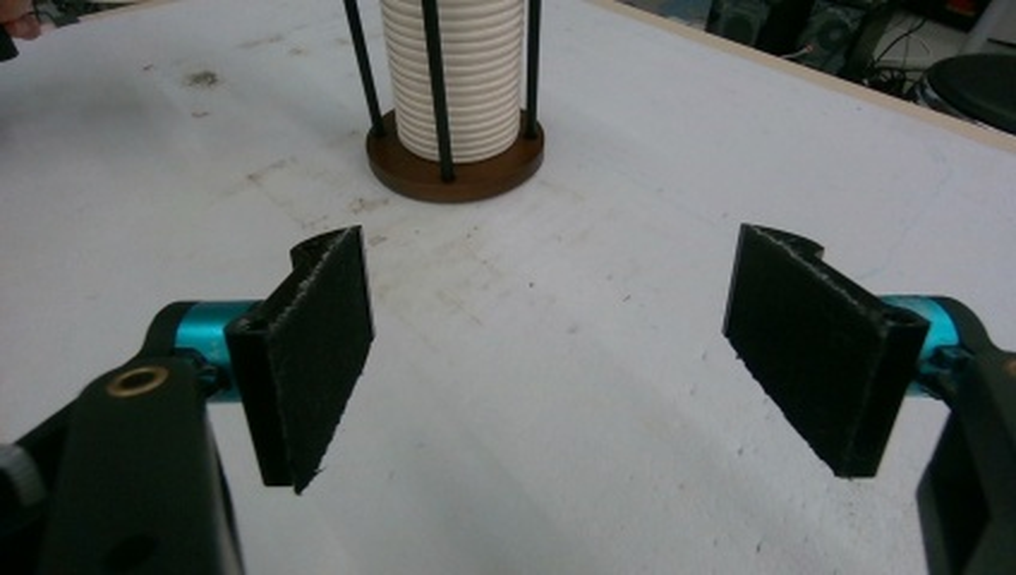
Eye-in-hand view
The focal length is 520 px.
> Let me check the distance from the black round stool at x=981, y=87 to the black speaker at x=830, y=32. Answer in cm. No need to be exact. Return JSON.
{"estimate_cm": 65}
